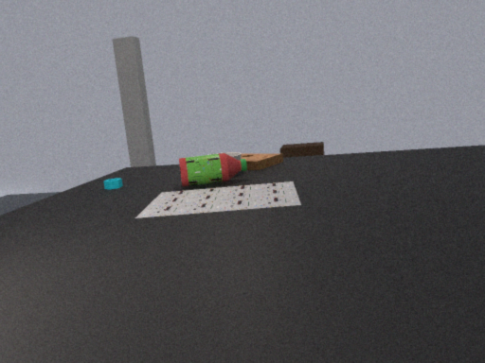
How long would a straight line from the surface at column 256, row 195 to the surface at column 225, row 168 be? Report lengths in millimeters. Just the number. 164
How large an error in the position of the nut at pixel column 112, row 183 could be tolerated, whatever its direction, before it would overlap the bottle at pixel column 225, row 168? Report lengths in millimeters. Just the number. 164
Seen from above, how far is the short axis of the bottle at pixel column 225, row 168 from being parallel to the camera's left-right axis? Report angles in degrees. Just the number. 81
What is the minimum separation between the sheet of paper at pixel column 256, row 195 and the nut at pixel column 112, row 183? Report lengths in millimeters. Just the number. 164
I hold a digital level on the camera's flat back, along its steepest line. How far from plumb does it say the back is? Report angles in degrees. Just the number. 11
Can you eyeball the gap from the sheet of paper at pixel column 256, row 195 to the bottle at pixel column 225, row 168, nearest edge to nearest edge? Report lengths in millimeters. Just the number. 26
